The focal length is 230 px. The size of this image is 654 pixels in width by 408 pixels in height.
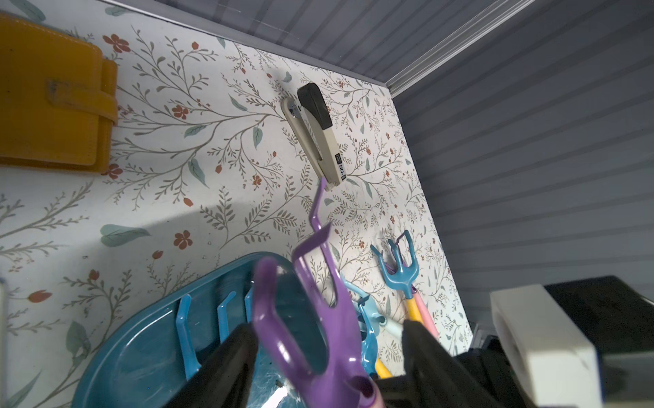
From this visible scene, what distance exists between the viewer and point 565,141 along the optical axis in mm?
487

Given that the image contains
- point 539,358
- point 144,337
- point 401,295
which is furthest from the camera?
point 401,295

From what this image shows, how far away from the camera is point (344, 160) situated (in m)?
0.430

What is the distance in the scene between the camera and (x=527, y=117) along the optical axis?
0.522 metres

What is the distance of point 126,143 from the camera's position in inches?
8.28

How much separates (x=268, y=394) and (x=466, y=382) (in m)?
0.245

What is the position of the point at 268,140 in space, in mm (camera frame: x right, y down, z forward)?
(-81, -84, 323)

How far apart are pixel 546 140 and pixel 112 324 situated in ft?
2.505

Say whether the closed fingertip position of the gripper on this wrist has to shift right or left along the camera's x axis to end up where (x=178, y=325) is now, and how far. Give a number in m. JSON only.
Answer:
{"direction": "left", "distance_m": 0.128}

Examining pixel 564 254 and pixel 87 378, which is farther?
pixel 564 254

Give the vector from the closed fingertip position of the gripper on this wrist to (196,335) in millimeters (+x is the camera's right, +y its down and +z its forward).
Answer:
(-119, 63, 114)

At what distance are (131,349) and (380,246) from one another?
368mm

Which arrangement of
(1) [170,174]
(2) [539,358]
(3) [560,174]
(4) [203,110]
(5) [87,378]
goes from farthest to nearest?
(3) [560,174] > (4) [203,110] > (1) [170,174] > (5) [87,378] > (2) [539,358]

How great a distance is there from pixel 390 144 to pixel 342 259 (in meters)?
0.335

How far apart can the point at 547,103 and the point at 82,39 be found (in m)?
0.761

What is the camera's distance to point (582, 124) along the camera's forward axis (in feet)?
1.532

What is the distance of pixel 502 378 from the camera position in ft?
0.480

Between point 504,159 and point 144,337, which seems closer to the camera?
point 144,337

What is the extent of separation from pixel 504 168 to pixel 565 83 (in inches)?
7.31

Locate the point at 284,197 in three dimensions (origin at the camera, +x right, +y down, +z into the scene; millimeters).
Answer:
(-58, -8, 317)

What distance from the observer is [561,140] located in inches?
19.31

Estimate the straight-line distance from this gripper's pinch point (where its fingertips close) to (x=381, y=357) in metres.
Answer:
0.340

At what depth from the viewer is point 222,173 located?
265mm

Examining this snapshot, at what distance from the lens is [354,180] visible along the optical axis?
17.24 inches

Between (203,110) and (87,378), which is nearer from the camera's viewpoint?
(87,378)

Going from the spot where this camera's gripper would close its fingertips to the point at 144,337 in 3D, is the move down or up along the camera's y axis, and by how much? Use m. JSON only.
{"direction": "down", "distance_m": 0.051}

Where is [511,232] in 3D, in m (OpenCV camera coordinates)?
(0.467, 0.068, 0.578)
